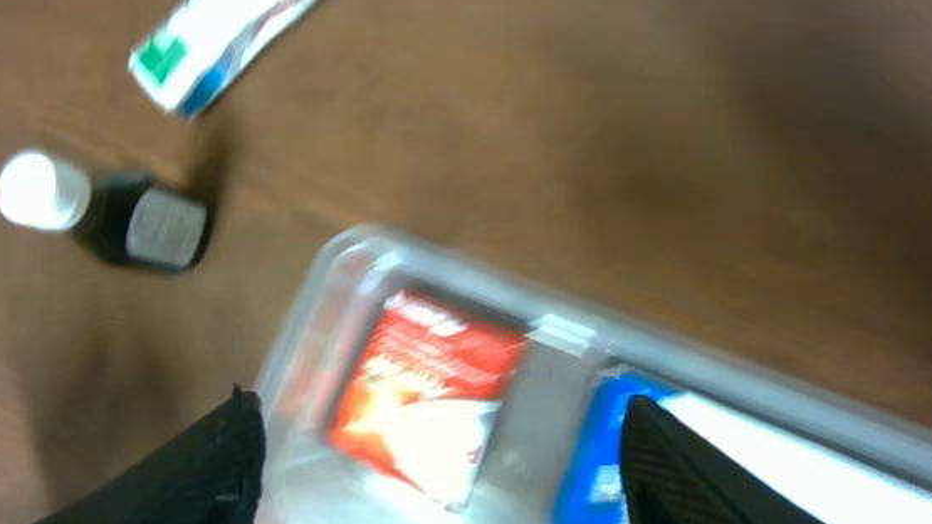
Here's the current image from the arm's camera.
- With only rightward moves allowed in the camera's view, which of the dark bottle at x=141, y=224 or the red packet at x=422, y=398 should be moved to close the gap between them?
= the dark bottle
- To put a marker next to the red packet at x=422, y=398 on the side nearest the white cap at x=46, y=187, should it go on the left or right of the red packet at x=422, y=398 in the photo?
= left
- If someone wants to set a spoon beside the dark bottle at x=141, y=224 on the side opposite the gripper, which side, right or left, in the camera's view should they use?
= left
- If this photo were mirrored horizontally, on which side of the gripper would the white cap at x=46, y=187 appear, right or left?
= right
